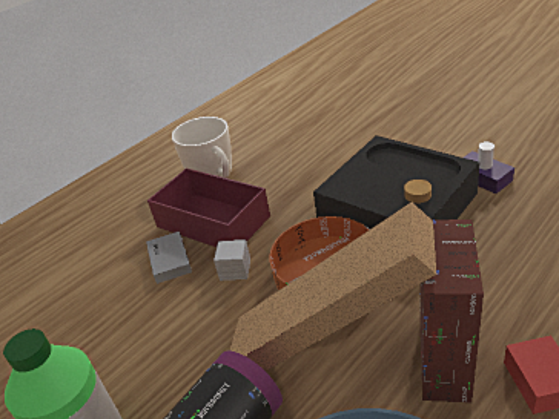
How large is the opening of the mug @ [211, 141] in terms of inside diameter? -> Around 7.5 centimetres.
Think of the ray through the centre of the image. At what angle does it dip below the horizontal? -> Around 37 degrees.
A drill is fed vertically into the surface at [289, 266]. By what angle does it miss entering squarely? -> Around 1 degree.
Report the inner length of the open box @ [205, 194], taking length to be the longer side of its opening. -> Around 12.6 centimetres.
